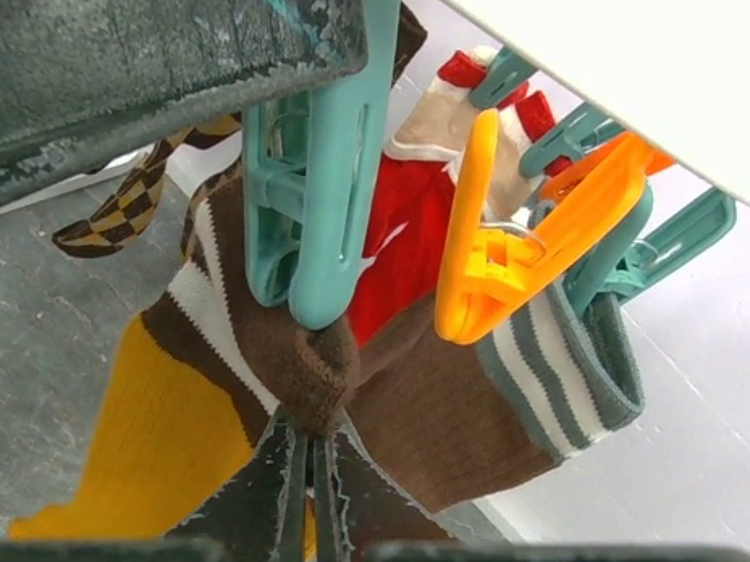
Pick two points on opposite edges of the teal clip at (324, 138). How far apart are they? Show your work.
True size ≈ 2.4 cm
Endpoints: (244, 128), (380, 146)
Apparent size = √((380 - 244)² + (146 - 128)²) = 137 px
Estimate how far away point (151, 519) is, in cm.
20.0
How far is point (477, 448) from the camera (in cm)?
25.3
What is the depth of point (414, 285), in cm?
37.0
